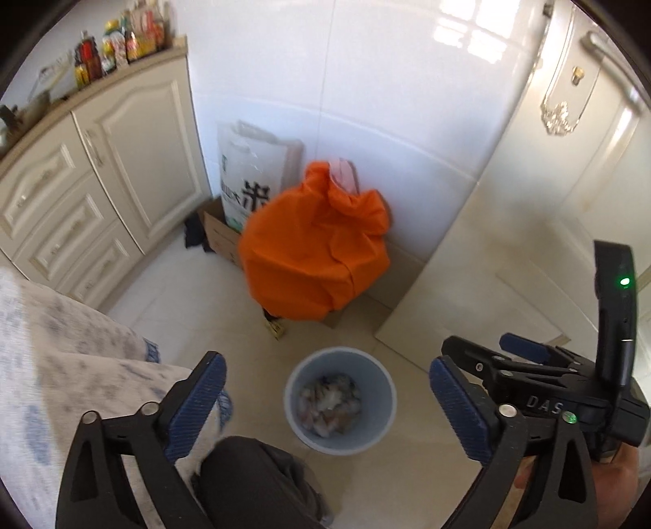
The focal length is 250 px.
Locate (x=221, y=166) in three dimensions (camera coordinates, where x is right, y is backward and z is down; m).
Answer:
(-0.273, -0.583, -0.311)

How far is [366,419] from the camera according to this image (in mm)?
599

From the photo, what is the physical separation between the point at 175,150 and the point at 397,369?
110.4 centimetres

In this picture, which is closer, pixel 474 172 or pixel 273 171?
pixel 474 172

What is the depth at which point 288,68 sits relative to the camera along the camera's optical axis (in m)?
0.39

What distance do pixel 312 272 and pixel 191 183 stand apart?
74.0 cm

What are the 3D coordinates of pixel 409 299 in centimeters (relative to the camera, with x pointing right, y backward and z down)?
(18.1, -53.2, 3.1)

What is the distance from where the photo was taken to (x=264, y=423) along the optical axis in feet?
2.23

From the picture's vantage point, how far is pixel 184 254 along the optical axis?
956 mm

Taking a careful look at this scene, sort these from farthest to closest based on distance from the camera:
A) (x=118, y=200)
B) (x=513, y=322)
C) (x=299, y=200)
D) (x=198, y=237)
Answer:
(x=198, y=237) > (x=118, y=200) > (x=299, y=200) > (x=513, y=322)

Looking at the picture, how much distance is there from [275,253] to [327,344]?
42.1 cm

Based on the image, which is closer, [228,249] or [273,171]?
[273,171]

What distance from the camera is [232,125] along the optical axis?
600mm

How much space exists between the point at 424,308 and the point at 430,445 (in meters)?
0.52

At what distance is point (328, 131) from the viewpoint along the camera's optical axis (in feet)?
1.58

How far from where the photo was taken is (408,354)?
0.70 meters

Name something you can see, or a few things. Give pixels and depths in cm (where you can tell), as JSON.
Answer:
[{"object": "bottles", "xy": [118, 48]}, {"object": "white bag", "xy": [248, 170], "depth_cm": 55.6}]

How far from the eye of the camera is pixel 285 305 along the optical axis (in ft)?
1.73
